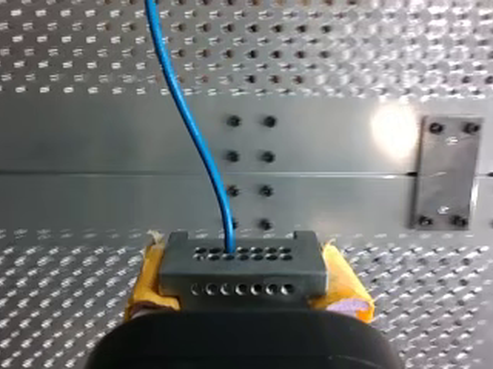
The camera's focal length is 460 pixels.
The estimated length of the metal plate near 449,174 is 97 mm.
The true width of the metal plate near 449,174 is 49 mm.
